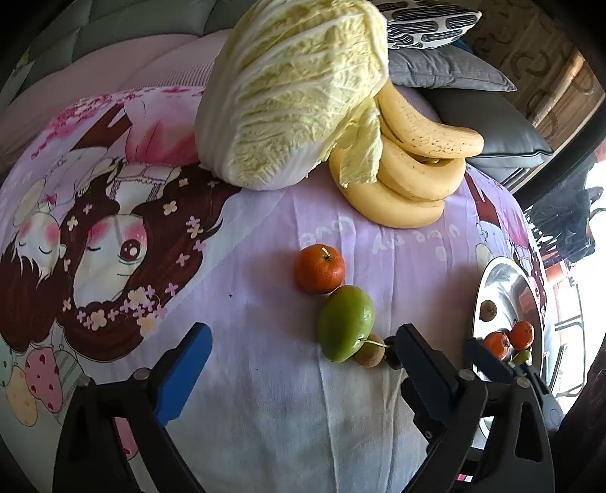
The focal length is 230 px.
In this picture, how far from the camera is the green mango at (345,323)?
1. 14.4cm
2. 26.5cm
1. 14.4cm
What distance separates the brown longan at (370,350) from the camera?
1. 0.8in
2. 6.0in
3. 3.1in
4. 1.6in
2. 6.0in
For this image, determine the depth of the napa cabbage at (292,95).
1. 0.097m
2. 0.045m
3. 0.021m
1. 0.097m
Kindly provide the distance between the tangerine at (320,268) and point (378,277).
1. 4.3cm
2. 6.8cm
2. 6.8cm
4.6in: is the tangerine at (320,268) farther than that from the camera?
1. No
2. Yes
2. Yes
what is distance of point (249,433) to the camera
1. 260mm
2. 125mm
2. 125mm
